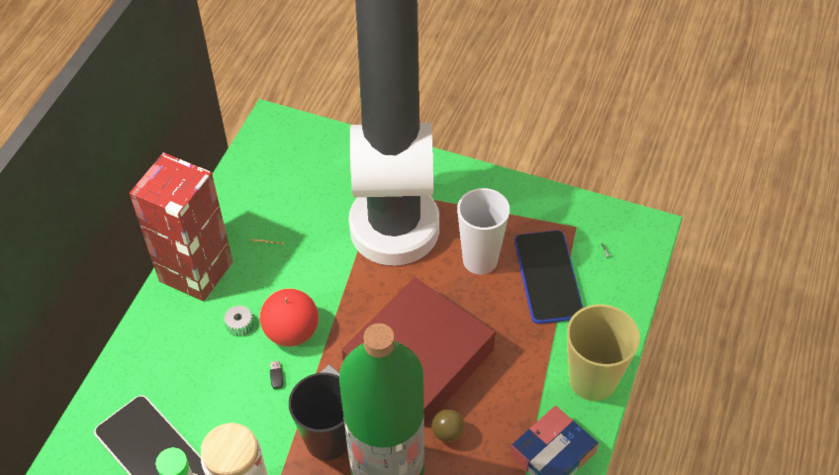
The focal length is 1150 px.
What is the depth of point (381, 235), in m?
1.55
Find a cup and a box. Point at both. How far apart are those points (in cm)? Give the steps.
Cup: pixel (482, 240), depth ≈ 148.2 cm
Box: pixel (434, 339), depth ≈ 144.3 cm
Offset in the image plane ≈ 13.8 cm
Depth offset = 148.2 - 144.3 = 3.9 cm
Total distance = √(offset in the image plane² + depth offset²) = √(13.8² + 3.9²) = 14.3 cm
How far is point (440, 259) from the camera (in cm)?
157.1
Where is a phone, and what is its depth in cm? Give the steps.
Pixel: (547, 276)
Edge pixels: (524, 282), (573, 270)
Size in the image = √((573 - 524)² + (282 - 270)²) = 50 px
Physical size ≈ 6.9 cm
Depth = focal length · physical size / size in the image = 1150 · 6.9 / 50 = 158.7 cm
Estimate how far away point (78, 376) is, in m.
1.63
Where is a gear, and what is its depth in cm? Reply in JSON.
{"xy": [238, 321], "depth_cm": 149.2}
